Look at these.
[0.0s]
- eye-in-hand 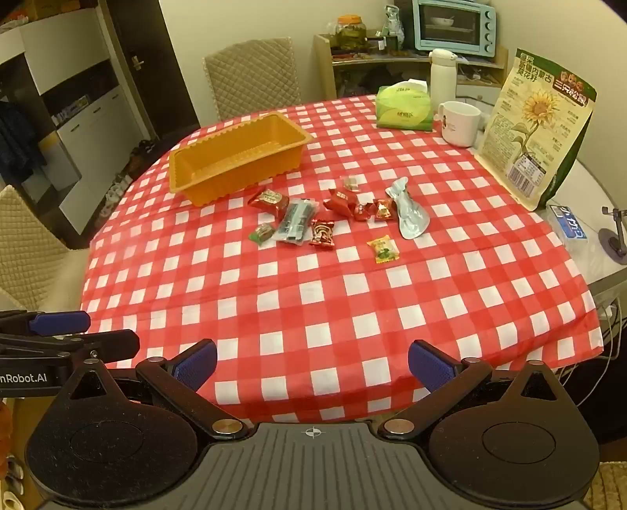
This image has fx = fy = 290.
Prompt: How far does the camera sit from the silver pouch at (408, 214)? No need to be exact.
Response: Roughly 40 cm from the viewpoint.

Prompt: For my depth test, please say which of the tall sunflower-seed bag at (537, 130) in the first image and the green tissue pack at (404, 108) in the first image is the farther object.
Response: Looks like the green tissue pack.

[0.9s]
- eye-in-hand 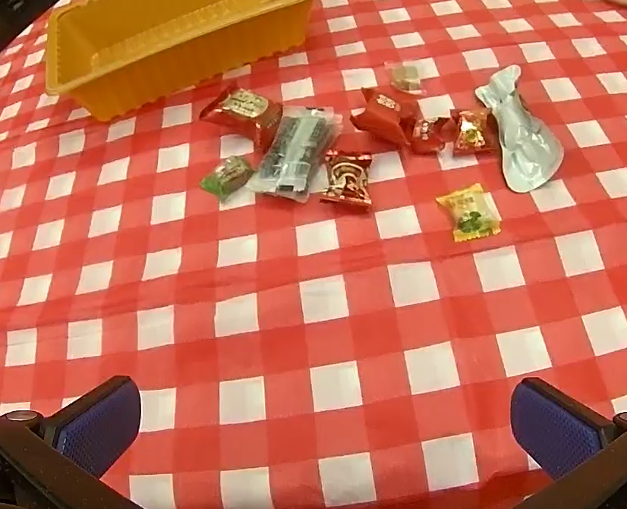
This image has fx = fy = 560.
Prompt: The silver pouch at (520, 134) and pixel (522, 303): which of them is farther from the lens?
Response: The silver pouch at (520, 134) is farther.

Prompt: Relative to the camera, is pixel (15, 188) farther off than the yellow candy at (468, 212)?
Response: yes

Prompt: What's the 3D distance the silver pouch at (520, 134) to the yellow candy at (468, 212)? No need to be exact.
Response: I get 8 cm.

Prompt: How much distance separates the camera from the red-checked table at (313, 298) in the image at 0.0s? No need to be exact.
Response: Its depth is about 35 cm.

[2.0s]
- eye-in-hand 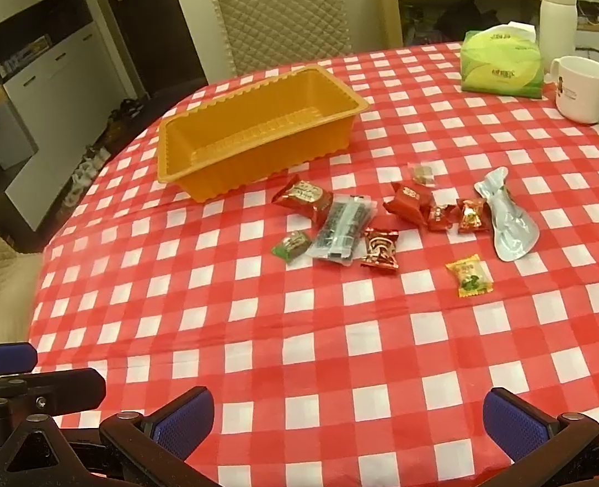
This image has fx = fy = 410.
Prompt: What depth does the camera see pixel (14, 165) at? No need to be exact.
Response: Close to 207 cm.

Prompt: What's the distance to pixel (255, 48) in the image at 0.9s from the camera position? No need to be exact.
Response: 51 cm.

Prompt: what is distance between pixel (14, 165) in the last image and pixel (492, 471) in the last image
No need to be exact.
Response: Estimated: 272 cm.

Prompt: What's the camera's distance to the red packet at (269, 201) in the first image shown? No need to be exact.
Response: Around 44 cm.

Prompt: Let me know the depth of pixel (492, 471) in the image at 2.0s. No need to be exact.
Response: 23 cm, roughly.

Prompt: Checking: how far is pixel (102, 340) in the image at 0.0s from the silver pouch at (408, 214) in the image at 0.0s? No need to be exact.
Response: That's roughly 39 cm.

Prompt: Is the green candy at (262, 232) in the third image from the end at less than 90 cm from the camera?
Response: yes

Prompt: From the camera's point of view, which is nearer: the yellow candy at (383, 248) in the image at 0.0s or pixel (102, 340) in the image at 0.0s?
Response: That's pixel (102, 340) in the image at 0.0s.

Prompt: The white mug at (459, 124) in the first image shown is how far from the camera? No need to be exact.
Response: Close to 49 cm.

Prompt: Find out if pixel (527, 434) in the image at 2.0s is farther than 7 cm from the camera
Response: yes

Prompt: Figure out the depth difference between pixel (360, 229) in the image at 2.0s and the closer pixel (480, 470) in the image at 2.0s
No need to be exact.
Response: About 17 cm.

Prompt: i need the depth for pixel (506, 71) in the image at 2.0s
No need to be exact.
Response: It's roughly 53 cm from the lens.

